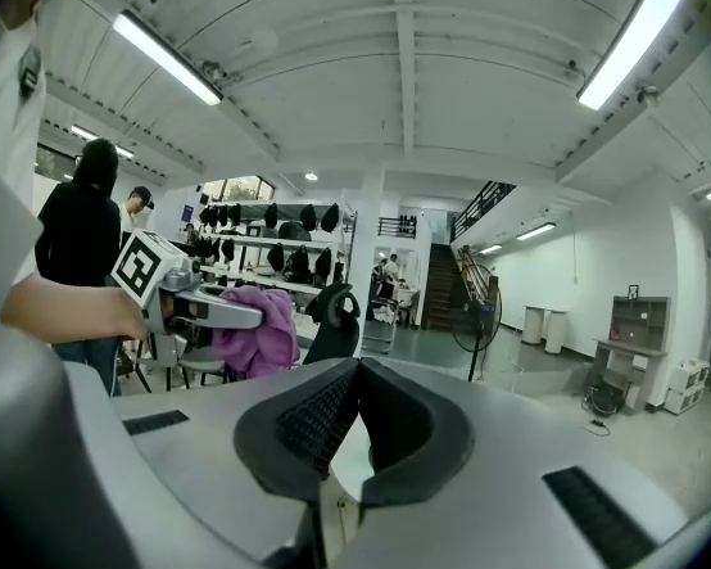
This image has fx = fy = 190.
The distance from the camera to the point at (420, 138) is 1.8 meters.
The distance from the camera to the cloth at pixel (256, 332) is 0.2 meters.
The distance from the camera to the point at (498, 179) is 1.8 meters.
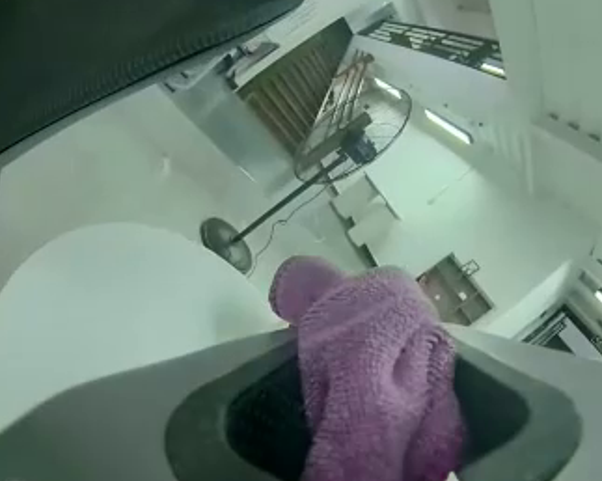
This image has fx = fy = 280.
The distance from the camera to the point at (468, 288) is 2.8 meters.
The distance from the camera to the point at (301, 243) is 2.5 meters.
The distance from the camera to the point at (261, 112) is 3.6 meters.
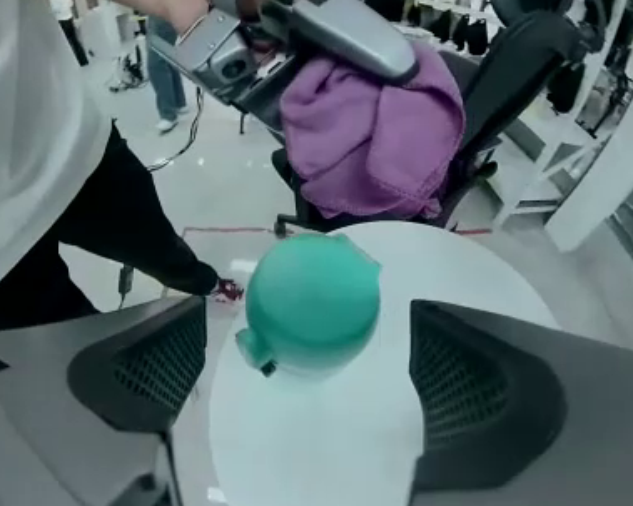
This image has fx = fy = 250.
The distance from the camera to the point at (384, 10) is 1.4 meters.
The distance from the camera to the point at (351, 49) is 0.1 meters.
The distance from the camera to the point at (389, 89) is 0.1 meters.
